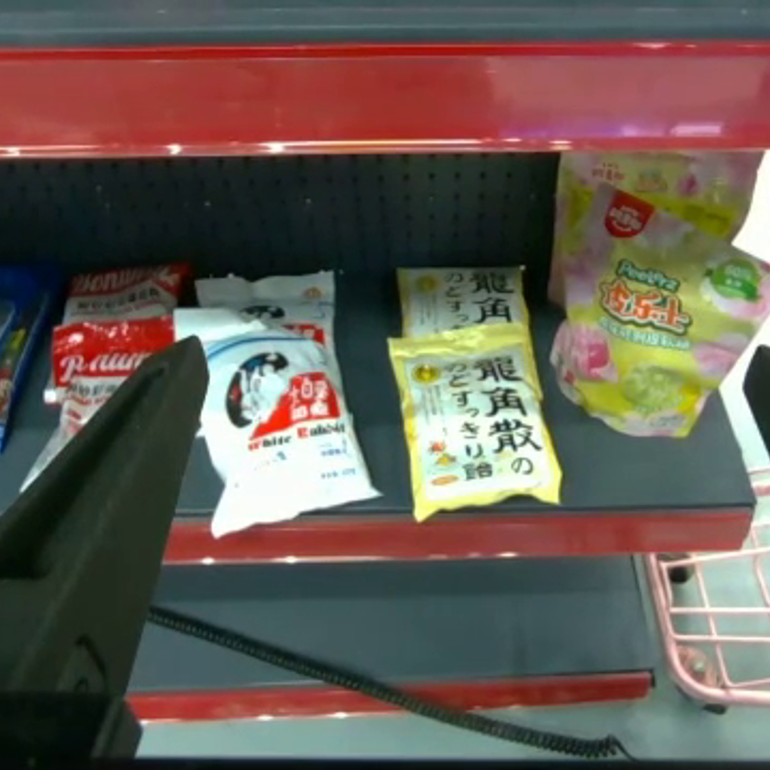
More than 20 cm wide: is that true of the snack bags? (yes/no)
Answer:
No
